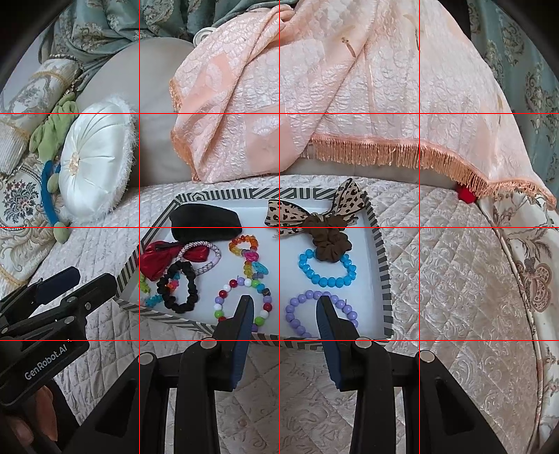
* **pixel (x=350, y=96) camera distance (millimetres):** 300
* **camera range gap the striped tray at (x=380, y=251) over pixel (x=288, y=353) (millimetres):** 37
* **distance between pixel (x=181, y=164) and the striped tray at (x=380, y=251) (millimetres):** 530
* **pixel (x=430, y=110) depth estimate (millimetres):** 271
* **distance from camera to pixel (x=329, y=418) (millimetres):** 139
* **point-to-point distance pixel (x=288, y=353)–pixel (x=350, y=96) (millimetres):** 405
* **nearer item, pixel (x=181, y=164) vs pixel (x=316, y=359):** pixel (x=316, y=359)
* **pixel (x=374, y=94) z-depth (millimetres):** 286
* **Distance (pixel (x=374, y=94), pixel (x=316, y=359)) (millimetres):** 415
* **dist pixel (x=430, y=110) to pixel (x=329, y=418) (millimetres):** 488
